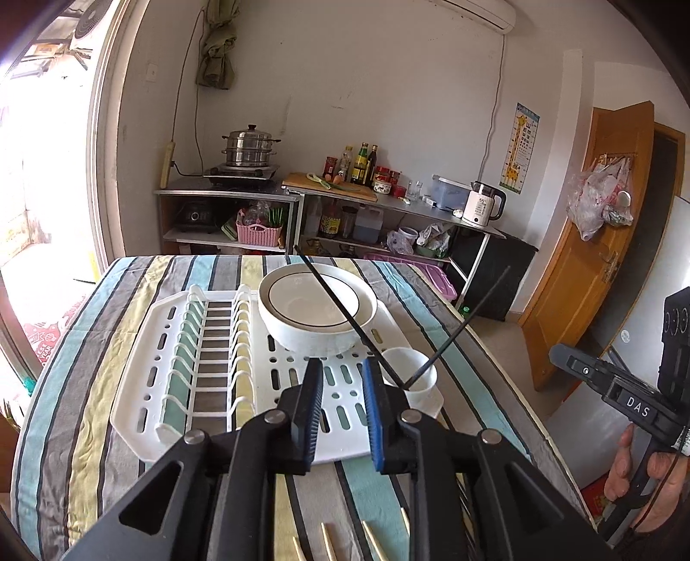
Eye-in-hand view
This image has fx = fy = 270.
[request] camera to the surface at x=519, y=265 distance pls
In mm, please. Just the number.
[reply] 1640
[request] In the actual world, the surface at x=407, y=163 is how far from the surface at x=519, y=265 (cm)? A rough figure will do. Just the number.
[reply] 111
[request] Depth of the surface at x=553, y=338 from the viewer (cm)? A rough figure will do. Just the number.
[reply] 131
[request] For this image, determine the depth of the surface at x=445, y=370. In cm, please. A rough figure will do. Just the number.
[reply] 37
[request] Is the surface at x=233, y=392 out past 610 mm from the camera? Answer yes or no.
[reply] No
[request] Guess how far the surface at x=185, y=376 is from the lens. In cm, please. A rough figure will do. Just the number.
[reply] 27
